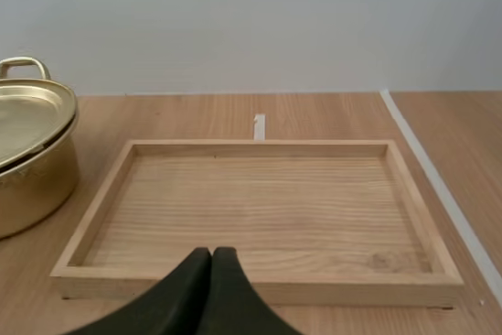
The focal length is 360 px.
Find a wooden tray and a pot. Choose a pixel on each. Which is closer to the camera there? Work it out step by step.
Wooden tray: pixel (327, 222), depth ≈ 27.9 cm
Pot: pixel (18, 169), depth ≈ 24.9 cm
Compare the depths: 24.9 < 27.9
Answer: pot
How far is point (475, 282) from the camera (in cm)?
24.0
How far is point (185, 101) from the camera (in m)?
0.468
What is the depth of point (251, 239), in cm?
26.7
